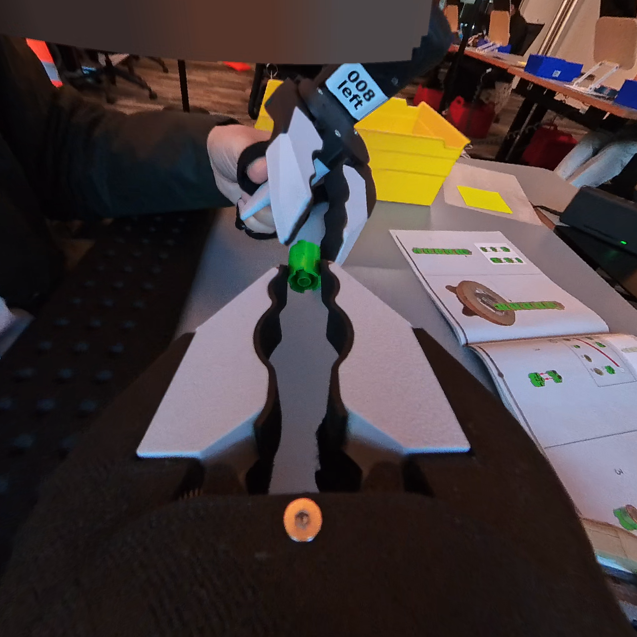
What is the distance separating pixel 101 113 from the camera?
29.7 cm

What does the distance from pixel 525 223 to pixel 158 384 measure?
1.916 feet

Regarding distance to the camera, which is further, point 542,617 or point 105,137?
point 105,137

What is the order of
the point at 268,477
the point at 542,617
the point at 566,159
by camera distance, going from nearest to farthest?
the point at 542,617 < the point at 268,477 < the point at 566,159

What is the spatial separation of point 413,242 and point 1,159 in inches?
15.91

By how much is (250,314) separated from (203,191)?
252 mm

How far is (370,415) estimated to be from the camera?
73 mm

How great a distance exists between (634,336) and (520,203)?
1.072 feet

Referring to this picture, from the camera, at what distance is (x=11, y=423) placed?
17.9cm

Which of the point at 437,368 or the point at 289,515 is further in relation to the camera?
the point at 437,368

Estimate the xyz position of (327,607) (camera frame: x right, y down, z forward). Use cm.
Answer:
(0.1, 3.7, 4.5)

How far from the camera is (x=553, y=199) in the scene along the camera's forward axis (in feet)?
1.94

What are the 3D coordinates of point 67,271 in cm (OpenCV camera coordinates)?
(-22.7, -4.5, 28.3)

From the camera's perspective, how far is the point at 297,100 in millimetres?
192

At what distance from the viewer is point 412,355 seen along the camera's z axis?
0.09m

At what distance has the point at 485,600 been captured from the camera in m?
0.05

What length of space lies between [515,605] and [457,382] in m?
0.04

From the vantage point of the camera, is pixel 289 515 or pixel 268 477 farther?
pixel 268 477

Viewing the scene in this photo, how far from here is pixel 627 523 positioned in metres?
0.22

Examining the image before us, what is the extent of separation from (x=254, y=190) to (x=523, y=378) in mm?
255

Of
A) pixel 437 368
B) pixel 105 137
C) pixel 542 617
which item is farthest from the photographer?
pixel 105 137

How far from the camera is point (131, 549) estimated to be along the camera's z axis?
0.05 metres

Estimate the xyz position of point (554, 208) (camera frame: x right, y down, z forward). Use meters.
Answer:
(0.414, -0.198, 0.564)
